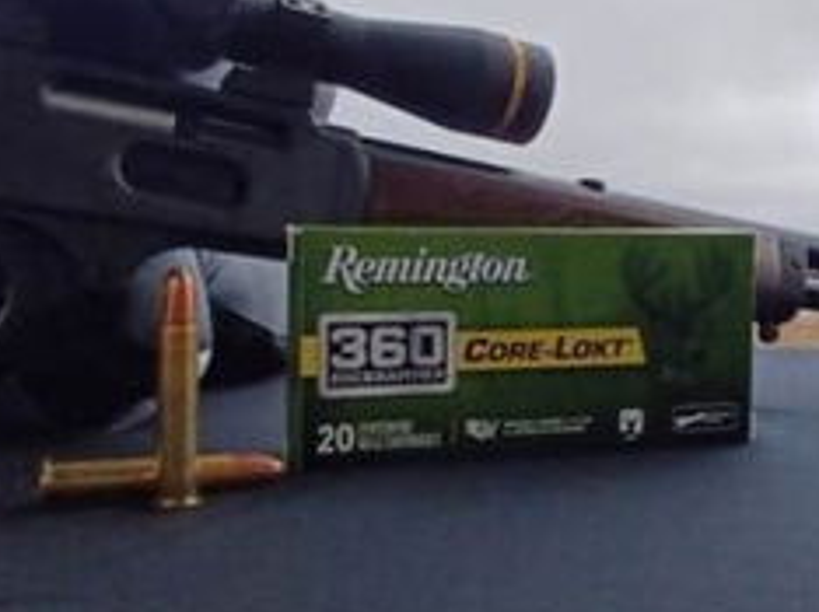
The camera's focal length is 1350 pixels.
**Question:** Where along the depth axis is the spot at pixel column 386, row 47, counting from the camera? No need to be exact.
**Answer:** 40 cm

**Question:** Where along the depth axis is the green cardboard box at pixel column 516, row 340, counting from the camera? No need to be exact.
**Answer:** 39 cm

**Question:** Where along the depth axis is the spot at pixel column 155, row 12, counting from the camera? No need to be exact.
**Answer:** 36 cm

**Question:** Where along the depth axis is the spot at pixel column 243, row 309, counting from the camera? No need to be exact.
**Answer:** 51 cm

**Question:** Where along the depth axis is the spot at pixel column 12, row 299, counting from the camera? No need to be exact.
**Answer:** 37 cm

